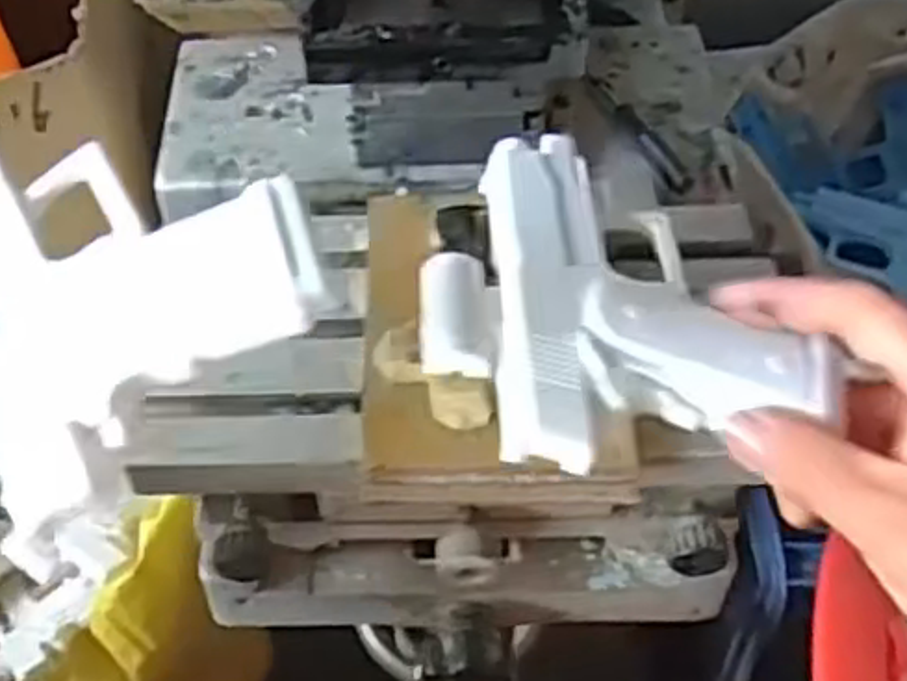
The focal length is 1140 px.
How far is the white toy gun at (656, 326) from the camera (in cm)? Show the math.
Edges: (495, 364), (843, 362)
True size ≈ 11.4 cm
Apparent size = √((843 - 495)² + (364 - 362)²) = 348 px
Distance = focal length · true size / apparent size = 1140 · 11.4 / 348 = 37.3 cm
